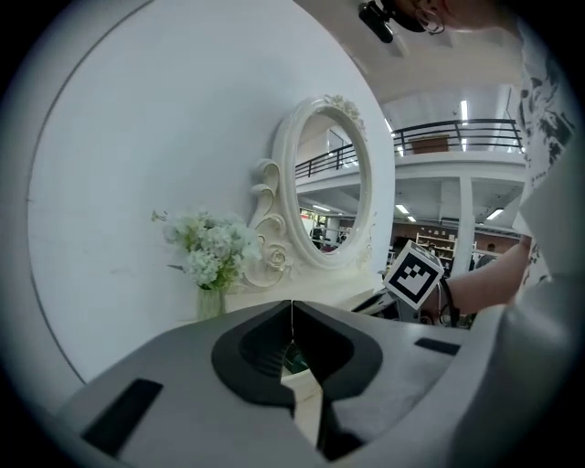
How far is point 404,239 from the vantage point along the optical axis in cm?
575.5

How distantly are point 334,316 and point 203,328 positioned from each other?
0.078m

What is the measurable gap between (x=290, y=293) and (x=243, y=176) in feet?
1.112

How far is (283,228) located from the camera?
0.351 metres

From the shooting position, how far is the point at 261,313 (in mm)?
83

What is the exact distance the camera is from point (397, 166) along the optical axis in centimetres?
242.5

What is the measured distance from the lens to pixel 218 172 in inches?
11.31

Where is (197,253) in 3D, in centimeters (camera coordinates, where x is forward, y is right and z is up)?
(14.9, -11.5, -2.3)

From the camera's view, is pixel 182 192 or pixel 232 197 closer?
pixel 182 192

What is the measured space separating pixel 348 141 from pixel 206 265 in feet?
2.393

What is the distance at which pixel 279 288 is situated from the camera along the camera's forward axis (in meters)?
0.373

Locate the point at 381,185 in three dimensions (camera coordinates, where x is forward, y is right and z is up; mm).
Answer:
(747, 559, 308)

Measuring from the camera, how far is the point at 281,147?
1.044ft

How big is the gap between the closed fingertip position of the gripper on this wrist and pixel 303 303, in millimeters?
11

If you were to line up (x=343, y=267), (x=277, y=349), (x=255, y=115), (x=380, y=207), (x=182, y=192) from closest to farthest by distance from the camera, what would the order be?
(x=277, y=349) → (x=182, y=192) → (x=255, y=115) → (x=343, y=267) → (x=380, y=207)

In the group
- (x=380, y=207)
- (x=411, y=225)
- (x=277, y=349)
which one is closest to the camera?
(x=277, y=349)

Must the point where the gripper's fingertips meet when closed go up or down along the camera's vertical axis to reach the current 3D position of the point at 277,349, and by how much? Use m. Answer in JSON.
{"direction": "down", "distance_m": 0.029}

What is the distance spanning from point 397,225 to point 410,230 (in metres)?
0.725

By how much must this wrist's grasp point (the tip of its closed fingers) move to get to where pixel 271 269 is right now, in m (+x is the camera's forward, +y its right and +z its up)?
(0.226, -0.060, -0.033)

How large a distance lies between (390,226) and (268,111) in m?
1.166

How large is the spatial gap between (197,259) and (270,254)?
0.191 meters

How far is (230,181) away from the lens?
307mm

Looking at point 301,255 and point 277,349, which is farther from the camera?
point 301,255

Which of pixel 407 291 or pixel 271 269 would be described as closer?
pixel 407 291

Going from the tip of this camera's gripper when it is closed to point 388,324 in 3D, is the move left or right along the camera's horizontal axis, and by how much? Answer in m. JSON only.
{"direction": "right", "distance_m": 0.047}

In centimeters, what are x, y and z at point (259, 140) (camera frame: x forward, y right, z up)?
(32.6, -8.8, 25.4)

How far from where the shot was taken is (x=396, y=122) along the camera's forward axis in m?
3.409
